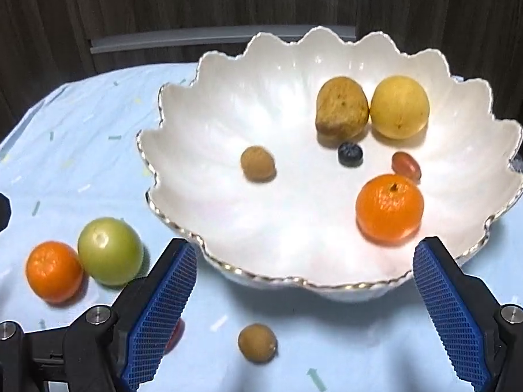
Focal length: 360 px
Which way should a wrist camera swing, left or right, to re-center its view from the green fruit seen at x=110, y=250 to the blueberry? right
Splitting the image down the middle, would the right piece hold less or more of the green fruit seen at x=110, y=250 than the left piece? less
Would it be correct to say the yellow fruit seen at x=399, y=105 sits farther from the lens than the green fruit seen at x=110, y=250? yes
